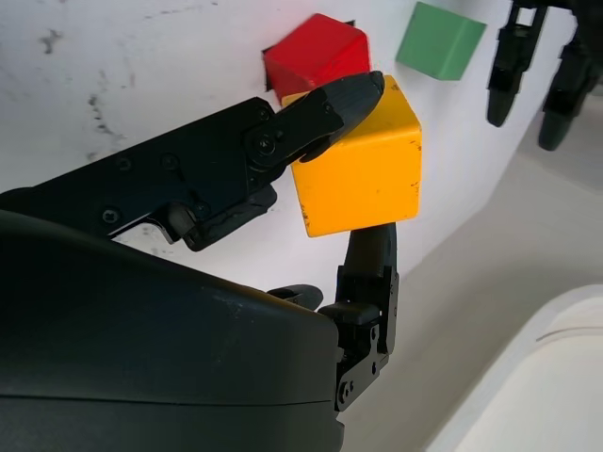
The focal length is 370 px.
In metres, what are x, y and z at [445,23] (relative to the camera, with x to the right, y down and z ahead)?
(0.111, -0.167, 0.299)

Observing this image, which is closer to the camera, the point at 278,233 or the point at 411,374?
the point at 278,233

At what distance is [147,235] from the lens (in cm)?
26.1

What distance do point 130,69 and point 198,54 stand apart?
39 mm

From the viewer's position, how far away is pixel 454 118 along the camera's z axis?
1.696 ft

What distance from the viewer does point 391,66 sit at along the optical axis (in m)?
0.340

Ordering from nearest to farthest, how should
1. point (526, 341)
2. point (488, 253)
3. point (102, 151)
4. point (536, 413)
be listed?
point (102, 151) < point (526, 341) < point (536, 413) < point (488, 253)

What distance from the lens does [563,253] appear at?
4.551 ft

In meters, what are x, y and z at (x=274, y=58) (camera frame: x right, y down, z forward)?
(-0.021, -0.104, 0.228)

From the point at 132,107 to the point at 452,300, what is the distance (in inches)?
46.92

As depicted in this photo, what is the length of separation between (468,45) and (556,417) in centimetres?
108.0

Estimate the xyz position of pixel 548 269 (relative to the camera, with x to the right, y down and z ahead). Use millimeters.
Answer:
(866, 154, 1327)

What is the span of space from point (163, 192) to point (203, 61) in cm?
16.2

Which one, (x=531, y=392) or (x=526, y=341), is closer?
(x=526, y=341)

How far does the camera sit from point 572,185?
1698 millimetres

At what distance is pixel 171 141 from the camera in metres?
0.079

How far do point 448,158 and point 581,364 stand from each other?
2.998 ft

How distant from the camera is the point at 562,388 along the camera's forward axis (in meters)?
1.035

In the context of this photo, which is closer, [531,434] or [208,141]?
[208,141]

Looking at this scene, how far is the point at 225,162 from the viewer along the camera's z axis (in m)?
0.086

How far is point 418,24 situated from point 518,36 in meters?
0.083

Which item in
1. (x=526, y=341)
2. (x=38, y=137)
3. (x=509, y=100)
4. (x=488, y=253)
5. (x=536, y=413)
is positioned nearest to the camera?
(x=38, y=137)

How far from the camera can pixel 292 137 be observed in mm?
93
